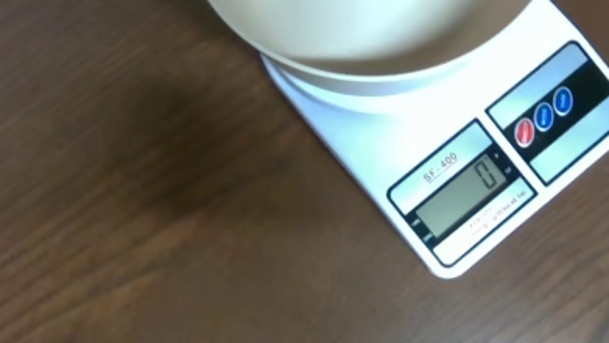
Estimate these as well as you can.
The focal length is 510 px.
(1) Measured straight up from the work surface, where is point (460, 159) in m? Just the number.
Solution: 0.018
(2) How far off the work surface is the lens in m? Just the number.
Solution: 0.300
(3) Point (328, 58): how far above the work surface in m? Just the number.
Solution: 0.040
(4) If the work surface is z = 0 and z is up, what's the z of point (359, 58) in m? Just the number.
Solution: 0.039
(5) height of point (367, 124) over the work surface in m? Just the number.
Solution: 0.021
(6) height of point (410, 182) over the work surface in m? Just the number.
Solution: 0.019
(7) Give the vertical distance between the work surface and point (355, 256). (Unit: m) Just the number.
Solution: 0.000
